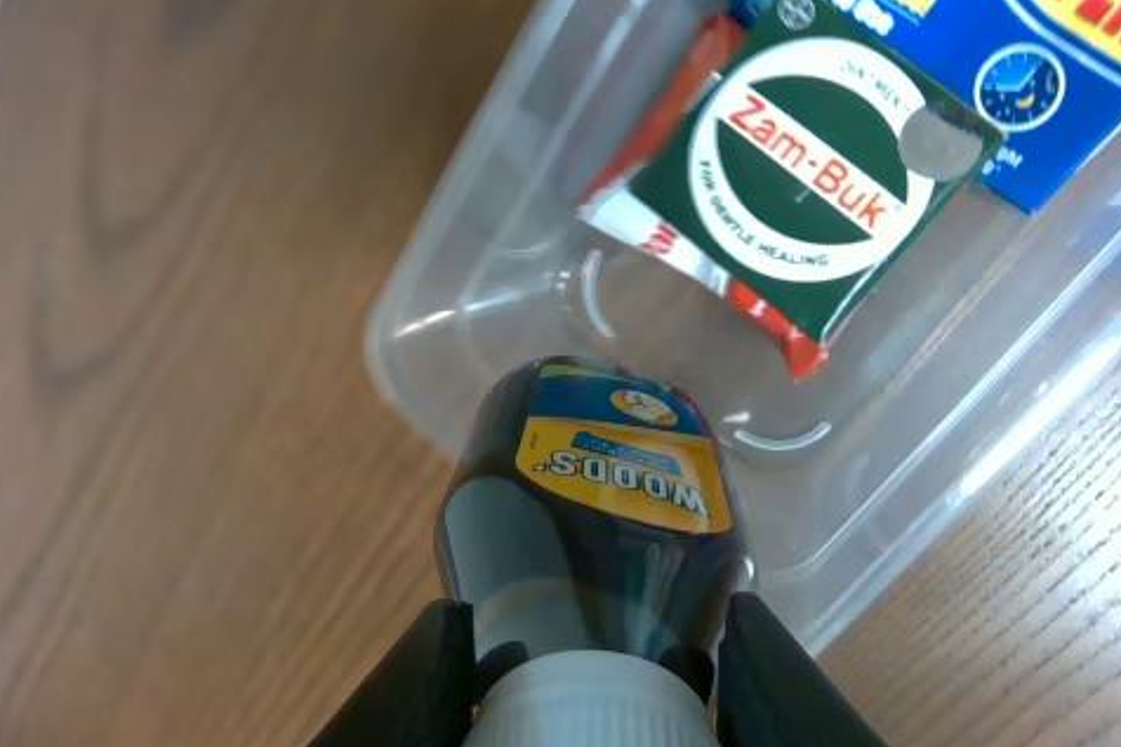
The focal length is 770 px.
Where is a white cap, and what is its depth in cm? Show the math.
Position in the image: (592, 719)
Opposite edges: (476, 719), (707, 719)
Size in pixels = 707 - 476 = 231 px
Physical size ~ 2.4 cm
Depth = focal length * physical size / size in pixels = 770 * 2.4 / 231 = 8.0 cm
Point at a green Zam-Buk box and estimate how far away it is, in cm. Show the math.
Position in the image: (827, 149)
Opposite edges: (730, 270), (898, 57)
Size in pixels = sqrt((898 - 730)**2 + (270 - 57)**2) = 271 px
Physical size ~ 6.1 cm
Depth = focal length * physical size / size in pixels = 770 * 6.1 / 271 = 17.3 cm
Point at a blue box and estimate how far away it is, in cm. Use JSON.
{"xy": [1051, 27], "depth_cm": 18.9}
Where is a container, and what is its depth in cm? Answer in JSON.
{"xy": [1020, 295], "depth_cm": 23.2}
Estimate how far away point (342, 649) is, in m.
0.348
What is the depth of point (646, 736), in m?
0.075
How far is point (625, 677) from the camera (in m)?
0.080
